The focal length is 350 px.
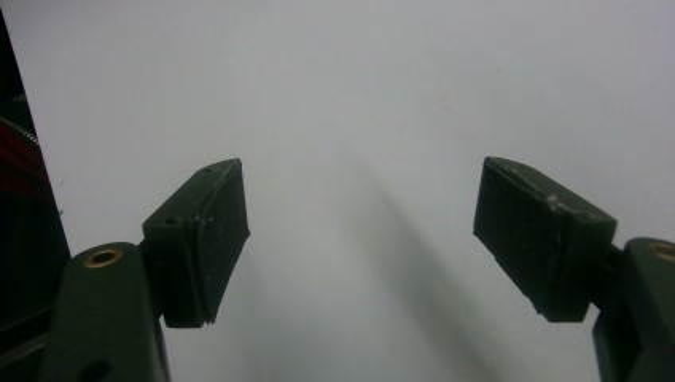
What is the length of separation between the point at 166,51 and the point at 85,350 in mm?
229

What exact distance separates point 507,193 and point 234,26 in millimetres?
210

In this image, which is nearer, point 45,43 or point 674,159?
point 674,159

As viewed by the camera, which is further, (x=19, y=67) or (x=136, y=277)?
(x=19, y=67)

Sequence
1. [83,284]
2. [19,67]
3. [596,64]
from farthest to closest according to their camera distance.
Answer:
[19,67] > [596,64] > [83,284]

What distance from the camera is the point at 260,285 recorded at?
0.149m

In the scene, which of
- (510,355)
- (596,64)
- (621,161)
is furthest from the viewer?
(596,64)

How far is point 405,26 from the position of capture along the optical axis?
0.200 metres

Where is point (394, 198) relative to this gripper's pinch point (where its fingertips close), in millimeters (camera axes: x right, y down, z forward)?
(17, -3, 42)

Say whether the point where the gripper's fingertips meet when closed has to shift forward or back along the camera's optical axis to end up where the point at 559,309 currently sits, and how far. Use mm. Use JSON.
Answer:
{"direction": "back", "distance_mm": 38}

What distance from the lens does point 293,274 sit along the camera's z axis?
0.148 m

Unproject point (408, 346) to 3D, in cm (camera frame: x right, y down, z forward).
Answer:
(2.6, 5.8, 12.8)

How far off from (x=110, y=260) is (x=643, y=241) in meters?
0.106

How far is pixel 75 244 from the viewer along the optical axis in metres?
0.177

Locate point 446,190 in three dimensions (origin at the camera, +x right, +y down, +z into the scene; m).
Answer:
(0.048, 0.000, 0.152)

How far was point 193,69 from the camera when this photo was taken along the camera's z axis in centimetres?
21.7

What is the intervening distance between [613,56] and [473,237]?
0.117 metres

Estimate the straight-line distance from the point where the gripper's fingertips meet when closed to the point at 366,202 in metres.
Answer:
0.044

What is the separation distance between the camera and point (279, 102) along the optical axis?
19.2 centimetres

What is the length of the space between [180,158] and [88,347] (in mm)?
154

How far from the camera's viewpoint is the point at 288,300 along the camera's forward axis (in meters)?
0.144

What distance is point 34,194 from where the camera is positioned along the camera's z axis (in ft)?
0.690

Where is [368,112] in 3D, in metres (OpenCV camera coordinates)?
(0.016, -0.040, 0.178)

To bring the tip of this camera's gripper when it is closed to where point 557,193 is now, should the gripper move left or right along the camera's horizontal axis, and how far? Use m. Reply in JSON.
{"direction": "right", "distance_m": 0.040}

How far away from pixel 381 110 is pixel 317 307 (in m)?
0.101

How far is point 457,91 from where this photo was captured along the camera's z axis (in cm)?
17.4

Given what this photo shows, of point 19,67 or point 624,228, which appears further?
point 19,67
